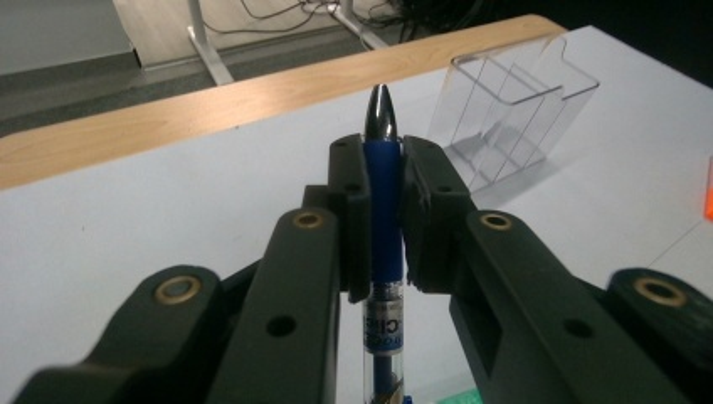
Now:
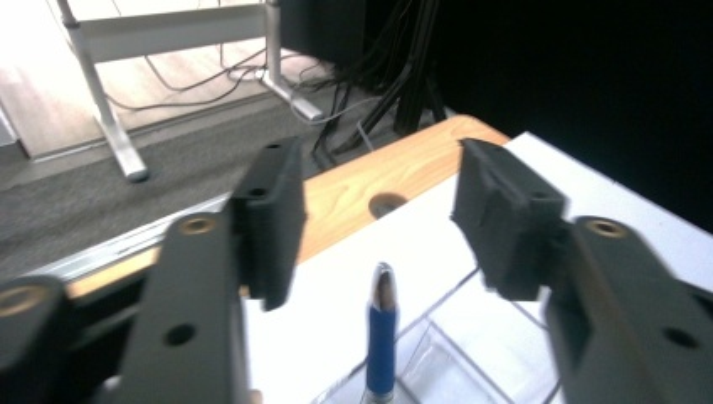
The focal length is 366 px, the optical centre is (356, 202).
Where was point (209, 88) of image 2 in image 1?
[285, 18]
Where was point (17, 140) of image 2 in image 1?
[133, 49]
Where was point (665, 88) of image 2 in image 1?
out of view
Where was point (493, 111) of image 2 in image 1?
hidden
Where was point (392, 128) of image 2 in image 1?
hidden
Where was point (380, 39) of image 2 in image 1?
out of view
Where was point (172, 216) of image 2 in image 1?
[256, 122]
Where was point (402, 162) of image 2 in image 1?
[482, 38]
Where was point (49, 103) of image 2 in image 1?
[151, 23]
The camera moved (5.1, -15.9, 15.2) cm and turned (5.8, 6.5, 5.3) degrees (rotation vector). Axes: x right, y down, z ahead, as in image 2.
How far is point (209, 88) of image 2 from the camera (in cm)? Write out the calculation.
Same point in image 1: (285, 18)
Lens distortion: small
Without the rotation = (285, 18) rotated by (-5.8, -6.5, -5.3) degrees = (230, 66)
Shift in y = 66 - 88 = -22 px
Pixels from centre = 66 - 202 = -136 px
Depth = (focal length · move down - pixels from centre · move ahead) / shift = (366 · (-15.9) - (-136) · 15.2) / (-22) = (-5819.4 - (-2067.2)) / (-22) = -3752.2 / (-22) = 170.6 cm
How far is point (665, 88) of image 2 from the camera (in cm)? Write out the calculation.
Same point in image 1: out of view, so can't triangulate
Estimated depth ≈ 90.8 cm
